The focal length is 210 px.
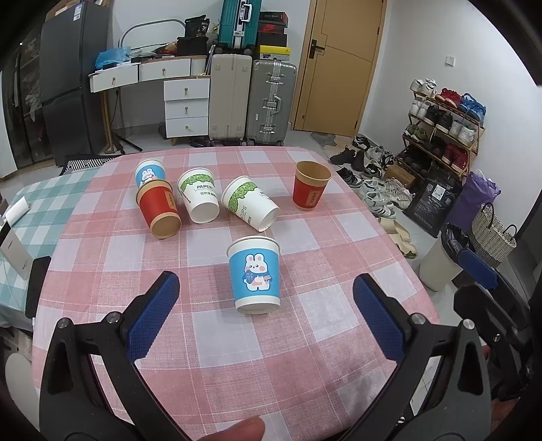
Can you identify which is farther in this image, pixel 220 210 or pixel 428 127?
pixel 428 127

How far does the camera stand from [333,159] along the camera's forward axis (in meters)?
1.704

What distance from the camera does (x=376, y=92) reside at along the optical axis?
2.036m

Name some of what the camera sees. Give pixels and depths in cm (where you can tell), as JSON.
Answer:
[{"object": "pink checked table", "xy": [339, 305], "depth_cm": 27.7}, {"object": "bin", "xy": [444, 258]}, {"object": "blue rabbit cup", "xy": [255, 275], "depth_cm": 23.5}, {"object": "teal checked cloth", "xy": [34, 207]}, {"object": "red cup", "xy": [158, 212], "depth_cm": 29.9}]

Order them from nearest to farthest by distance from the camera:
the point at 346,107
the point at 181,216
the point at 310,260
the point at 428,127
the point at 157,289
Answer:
the point at 157,289 < the point at 310,260 < the point at 181,216 < the point at 428,127 < the point at 346,107

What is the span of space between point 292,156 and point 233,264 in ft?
1.515

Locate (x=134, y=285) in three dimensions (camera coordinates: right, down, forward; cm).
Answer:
(-19.4, 10.6, 25.3)

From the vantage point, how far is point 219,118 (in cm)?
151.5

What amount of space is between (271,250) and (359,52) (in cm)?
264.2

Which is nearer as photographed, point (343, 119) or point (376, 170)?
point (376, 170)

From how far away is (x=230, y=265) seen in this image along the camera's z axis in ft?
0.855

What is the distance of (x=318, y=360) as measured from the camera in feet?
0.695

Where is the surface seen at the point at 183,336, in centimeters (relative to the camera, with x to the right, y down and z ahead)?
(-10.3, 15.5, 21.6)

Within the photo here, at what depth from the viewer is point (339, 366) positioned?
0.672 feet

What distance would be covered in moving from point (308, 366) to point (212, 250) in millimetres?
227

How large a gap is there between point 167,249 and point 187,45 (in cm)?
157.0

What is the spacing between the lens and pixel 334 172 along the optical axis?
1.930ft

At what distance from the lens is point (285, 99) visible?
1.496m
